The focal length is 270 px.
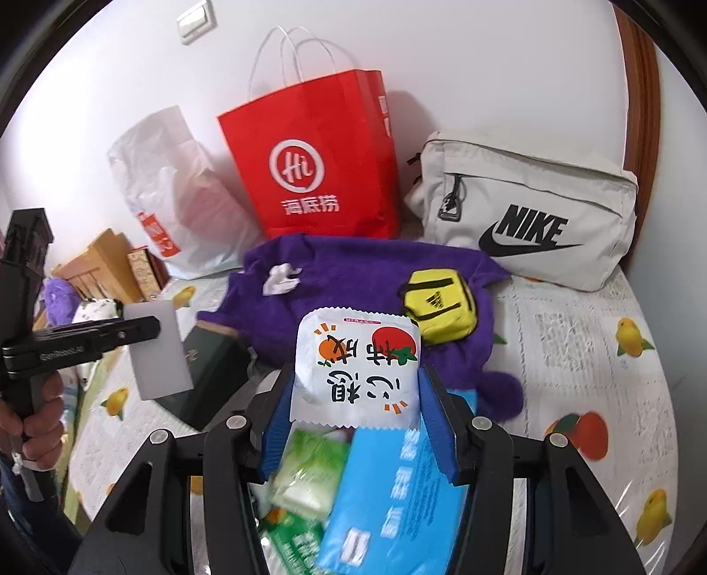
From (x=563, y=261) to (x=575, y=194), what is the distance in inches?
3.54

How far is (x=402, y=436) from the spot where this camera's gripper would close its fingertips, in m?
0.077

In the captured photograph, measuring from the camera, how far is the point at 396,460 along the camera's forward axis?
6.32 inches

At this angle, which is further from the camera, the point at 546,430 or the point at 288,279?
the point at 288,279

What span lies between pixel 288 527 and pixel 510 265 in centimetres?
38.9

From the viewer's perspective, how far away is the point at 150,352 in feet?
0.559

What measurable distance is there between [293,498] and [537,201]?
15.78 inches

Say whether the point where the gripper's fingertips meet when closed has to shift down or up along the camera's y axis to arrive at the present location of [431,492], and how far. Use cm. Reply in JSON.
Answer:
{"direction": "down", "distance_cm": 8.7}

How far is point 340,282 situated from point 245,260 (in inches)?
6.32

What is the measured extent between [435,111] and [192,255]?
1.568ft

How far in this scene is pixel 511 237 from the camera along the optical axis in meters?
0.295

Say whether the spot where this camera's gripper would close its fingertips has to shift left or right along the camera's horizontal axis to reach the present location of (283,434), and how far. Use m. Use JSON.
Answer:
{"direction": "left", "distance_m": 0.027}

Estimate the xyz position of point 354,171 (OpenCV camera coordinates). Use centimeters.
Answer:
(-0.6, -16.9, 32.8)

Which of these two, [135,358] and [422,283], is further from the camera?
[422,283]

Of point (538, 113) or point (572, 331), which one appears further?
point (538, 113)

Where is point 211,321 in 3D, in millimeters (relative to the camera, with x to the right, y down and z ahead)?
(-188, 27, 310)

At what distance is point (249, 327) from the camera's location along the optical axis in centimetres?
34.1

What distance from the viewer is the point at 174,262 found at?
1.401ft

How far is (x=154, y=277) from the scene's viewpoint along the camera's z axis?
71.9cm

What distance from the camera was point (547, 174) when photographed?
0.826 ft

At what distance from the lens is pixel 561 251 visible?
0.270m

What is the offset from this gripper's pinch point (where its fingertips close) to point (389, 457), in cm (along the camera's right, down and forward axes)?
(2.0, 7.0, 3.4)

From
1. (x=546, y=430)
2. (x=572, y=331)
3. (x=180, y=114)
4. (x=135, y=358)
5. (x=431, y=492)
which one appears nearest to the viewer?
(x=431, y=492)

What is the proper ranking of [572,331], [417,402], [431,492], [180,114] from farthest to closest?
[180,114]
[572,331]
[431,492]
[417,402]

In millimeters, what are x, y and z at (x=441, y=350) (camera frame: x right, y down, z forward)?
(83, 51, 266)

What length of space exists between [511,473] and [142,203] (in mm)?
532

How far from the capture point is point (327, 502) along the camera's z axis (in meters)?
0.171
